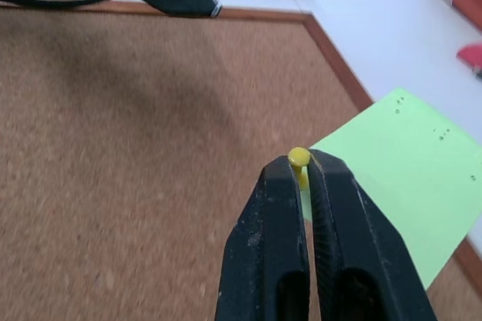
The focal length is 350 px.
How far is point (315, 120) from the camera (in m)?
0.255
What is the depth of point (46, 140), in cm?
18.4
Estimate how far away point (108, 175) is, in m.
0.181
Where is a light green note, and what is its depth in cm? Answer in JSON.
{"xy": [432, 180], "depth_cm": 11.9}
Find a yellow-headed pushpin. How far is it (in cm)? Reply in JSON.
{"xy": [299, 156], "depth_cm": 10.1}
